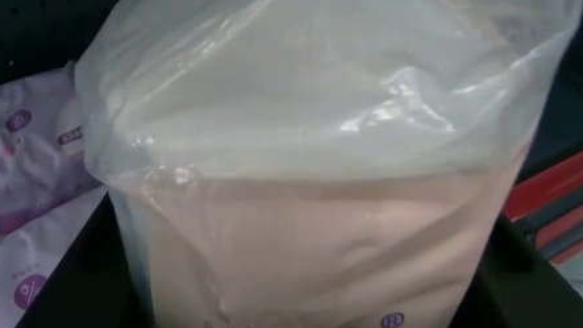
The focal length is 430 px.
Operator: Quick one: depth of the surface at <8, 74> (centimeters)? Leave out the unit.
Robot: 32.6
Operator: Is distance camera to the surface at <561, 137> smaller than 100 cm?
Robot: yes
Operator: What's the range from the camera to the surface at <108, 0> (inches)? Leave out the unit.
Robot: 13.0
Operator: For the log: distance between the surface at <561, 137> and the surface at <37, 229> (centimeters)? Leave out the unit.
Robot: 47.7
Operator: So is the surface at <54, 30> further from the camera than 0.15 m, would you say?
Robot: yes
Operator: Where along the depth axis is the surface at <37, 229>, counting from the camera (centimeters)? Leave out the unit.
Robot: 24.3
